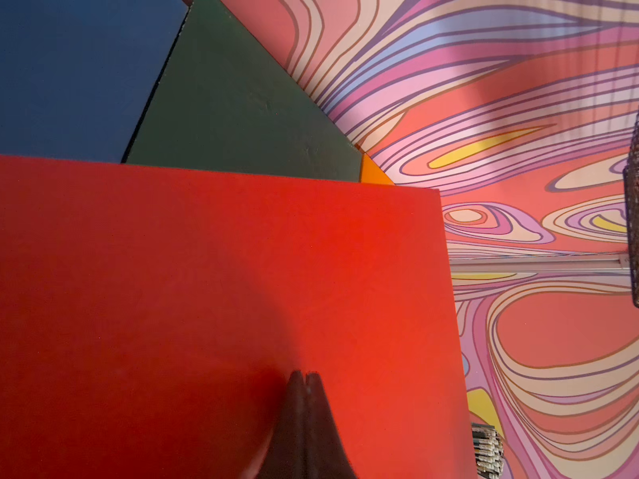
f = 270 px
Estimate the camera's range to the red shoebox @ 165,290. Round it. That's 0.07 m.
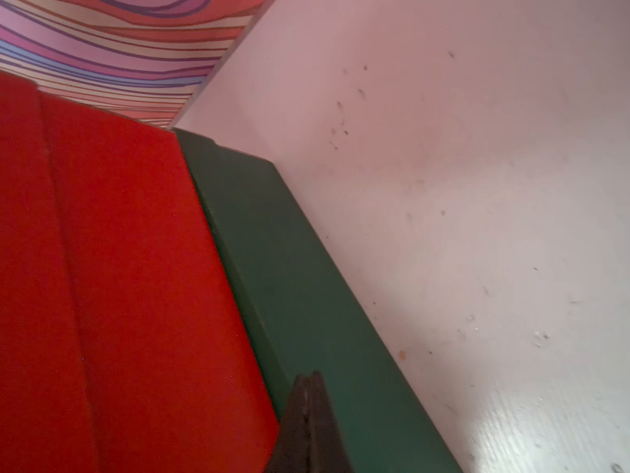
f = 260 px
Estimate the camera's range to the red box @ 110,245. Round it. That's 0.14 m.
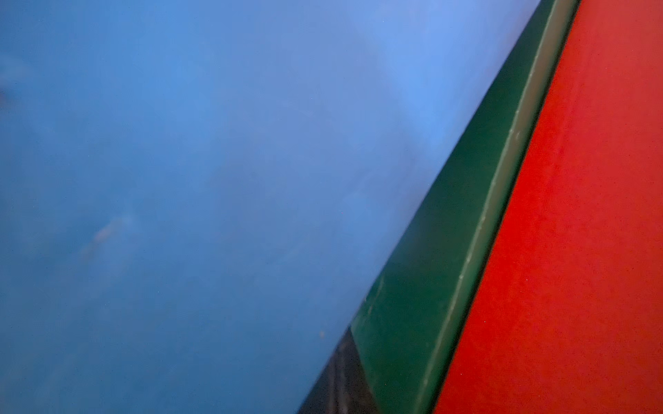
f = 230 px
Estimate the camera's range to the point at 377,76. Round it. That's 0.06 m.
